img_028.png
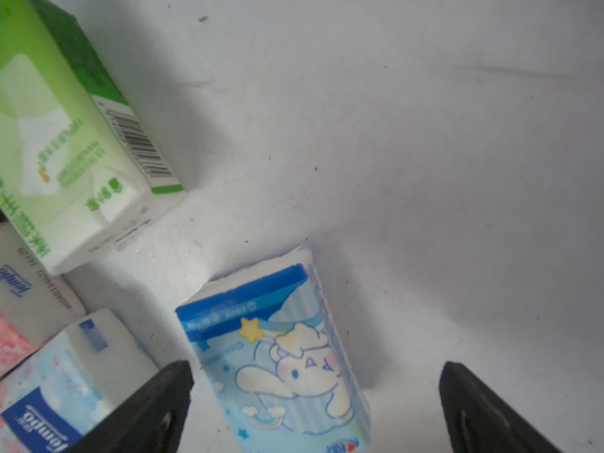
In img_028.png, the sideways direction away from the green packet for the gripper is right.
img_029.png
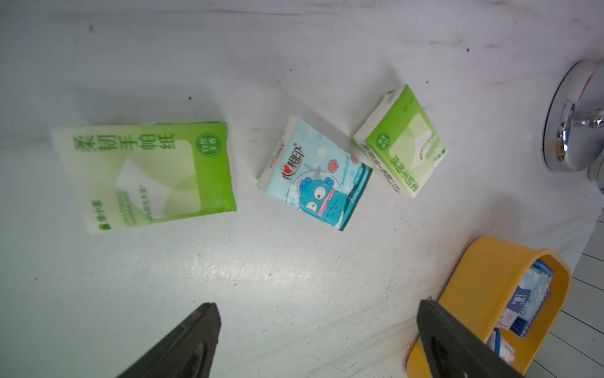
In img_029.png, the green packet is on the left.
